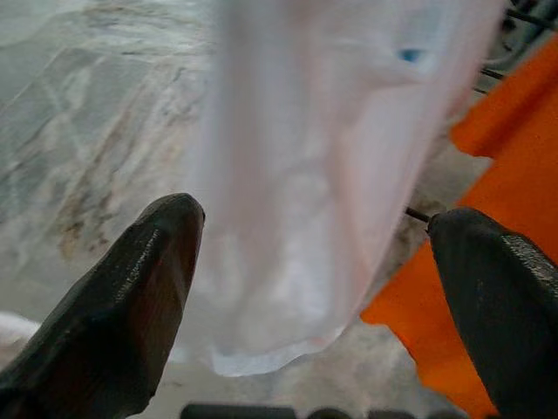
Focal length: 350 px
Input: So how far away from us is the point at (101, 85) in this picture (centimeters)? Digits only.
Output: 102.9
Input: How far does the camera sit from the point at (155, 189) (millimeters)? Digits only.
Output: 862
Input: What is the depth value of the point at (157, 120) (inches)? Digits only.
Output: 38.6
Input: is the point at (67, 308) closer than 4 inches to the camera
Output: Yes
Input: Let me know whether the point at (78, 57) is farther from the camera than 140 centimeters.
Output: No
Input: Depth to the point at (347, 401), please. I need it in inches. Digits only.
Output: 25.8
